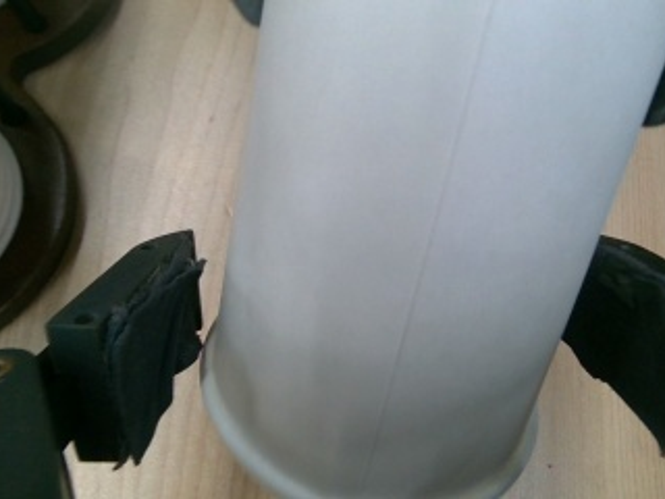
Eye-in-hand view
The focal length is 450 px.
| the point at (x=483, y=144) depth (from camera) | 49 mm |
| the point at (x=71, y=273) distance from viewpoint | 157 mm |
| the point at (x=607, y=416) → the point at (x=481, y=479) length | 129 mm |
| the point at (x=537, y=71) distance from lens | 47 mm |
